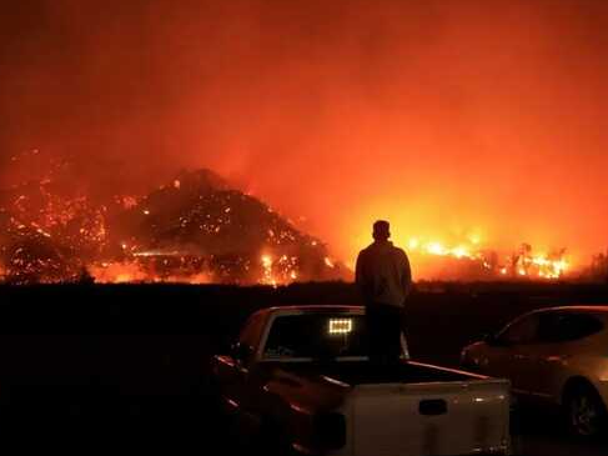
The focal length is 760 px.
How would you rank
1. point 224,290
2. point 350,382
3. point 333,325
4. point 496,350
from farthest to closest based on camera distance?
point 224,290, point 496,350, point 333,325, point 350,382

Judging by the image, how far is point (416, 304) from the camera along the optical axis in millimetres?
28964

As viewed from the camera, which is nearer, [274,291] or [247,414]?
[247,414]

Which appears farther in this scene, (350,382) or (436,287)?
(436,287)

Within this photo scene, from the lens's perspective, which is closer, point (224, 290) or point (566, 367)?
point (566, 367)

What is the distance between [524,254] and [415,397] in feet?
252

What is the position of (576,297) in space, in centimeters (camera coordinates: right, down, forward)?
(1228, 315, 3371)

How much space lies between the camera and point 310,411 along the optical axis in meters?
5.25

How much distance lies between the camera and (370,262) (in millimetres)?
7932

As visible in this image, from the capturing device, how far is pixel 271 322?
23.6 ft

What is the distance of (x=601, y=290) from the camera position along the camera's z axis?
1427 inches

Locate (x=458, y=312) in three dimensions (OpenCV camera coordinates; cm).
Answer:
(561, 308, 2723)

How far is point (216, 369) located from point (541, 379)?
4.24 metres

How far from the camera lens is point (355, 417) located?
498 centimetres

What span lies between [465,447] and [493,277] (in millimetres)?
72886

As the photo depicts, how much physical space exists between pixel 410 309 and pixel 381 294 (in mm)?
20793

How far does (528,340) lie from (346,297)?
859 inches

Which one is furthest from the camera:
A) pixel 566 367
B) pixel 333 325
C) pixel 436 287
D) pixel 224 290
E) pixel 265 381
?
pixel 436 287

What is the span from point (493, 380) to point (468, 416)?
34 cm

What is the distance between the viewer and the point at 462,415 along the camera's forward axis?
5.22 meters

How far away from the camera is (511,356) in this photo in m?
10.5

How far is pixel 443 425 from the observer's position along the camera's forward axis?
517cm

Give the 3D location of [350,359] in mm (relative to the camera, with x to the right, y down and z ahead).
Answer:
(460, 1306, 7512)
